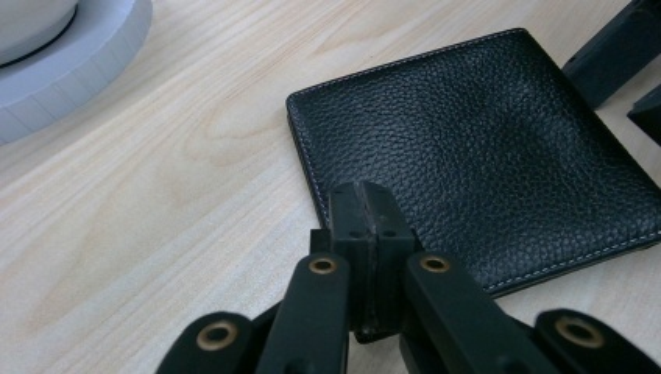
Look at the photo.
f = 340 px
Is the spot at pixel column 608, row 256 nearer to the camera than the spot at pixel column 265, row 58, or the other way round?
spot at pixel column 608, row 256

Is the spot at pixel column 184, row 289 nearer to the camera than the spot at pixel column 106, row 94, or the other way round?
spot at pixel column 184, row 289

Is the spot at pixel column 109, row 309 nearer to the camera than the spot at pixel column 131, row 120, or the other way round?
spot at pixel column 109, row 309

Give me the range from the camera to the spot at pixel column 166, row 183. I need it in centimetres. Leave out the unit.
13.2

